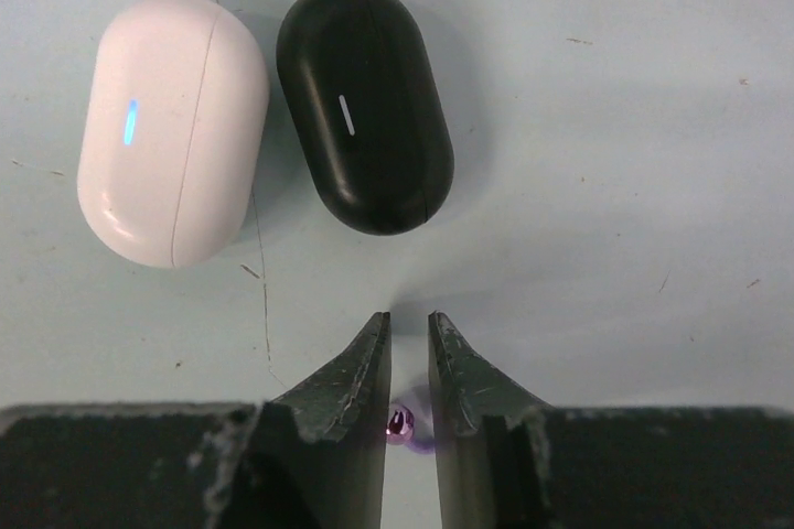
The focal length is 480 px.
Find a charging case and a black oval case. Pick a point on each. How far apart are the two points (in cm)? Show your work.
Charging case: pixel (178, 104), depth: about 10.8 cm
Black oval case: pixel (353, 63), depth: about 11.6 cm
Offset in the image plane: about 4.1 cm
Depth offset = 11.6 - 10.8 = 0.8 cm
Straight-line distance = sqrt(offset in the image plane^2 + depth offset^2) = sqrt(4.1^2 + 0.8^2) = 4.2 cm
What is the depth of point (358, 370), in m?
0.094
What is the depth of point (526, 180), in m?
0.156
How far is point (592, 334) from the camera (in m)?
0.170
